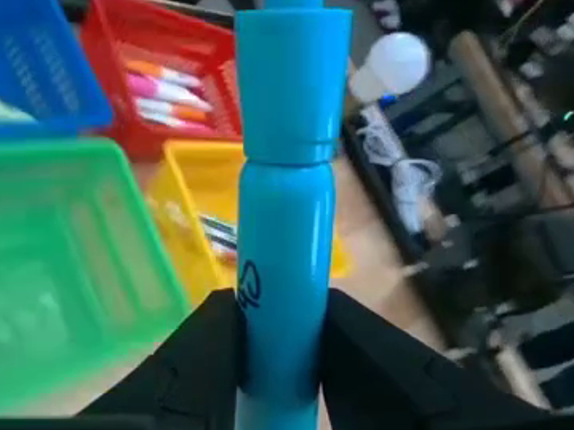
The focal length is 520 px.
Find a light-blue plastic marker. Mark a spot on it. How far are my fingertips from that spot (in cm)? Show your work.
Where the fingertips would meet: at (281, 316), depth: about 11.0 cm
Light-blue plastic marker: at (288, 173), depth: about 8.3 cm
Forward = object depth - fingertip depth = 8.3 - 11.0 = -2.7 cm
Right of the fingertips: about -0.1 cm
Down from the fingertips: about -2.7 cm
Straight-line distance = sqrt(forward^2 + right^2 + down^2) = sqrt((-2.7)^2 + (-0.1)^2 + (-2.7)^2) = 3.8 cm
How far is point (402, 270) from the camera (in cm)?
59.9
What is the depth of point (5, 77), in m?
0.33
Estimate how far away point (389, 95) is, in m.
0.52
